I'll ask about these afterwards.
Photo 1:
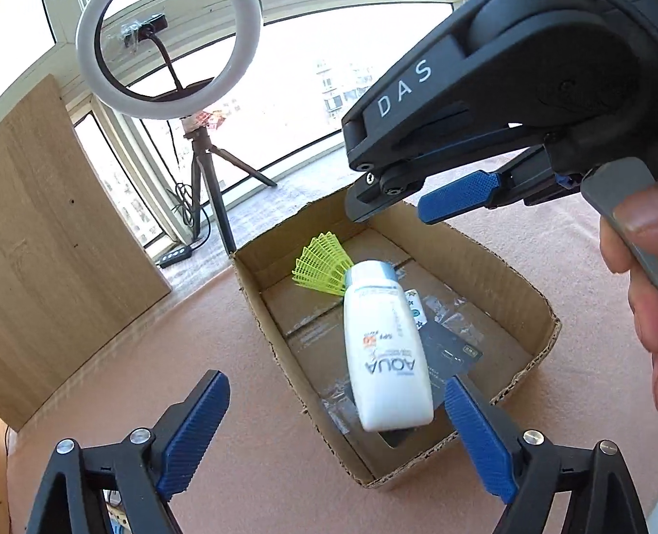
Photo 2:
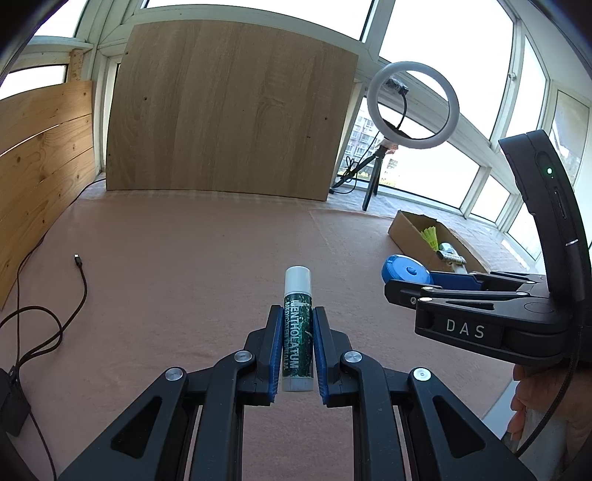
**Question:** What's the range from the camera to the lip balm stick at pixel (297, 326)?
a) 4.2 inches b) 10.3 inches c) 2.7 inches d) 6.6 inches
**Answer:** a

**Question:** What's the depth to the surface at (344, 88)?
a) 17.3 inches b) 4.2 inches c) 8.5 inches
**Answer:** a

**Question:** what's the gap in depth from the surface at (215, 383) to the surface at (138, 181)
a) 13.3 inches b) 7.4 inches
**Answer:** a

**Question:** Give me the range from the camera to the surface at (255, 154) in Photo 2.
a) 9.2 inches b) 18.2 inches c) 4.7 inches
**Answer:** b

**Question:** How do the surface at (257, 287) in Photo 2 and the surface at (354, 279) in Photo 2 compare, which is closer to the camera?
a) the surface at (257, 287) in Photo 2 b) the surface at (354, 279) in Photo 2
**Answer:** a

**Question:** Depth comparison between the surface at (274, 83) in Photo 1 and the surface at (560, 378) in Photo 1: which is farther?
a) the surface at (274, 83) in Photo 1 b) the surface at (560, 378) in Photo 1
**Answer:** a

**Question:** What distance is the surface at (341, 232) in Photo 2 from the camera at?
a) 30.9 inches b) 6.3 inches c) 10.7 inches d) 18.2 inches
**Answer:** d

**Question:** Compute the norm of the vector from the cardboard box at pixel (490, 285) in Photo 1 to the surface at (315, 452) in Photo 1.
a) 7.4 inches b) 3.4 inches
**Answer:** a

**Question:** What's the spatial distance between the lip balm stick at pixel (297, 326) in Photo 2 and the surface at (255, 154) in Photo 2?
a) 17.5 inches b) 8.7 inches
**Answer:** a

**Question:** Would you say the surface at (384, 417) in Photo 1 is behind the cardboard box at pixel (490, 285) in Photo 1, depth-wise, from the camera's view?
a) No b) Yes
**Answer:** a

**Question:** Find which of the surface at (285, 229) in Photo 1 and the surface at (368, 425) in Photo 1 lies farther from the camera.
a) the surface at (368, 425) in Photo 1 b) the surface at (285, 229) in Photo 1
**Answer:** b

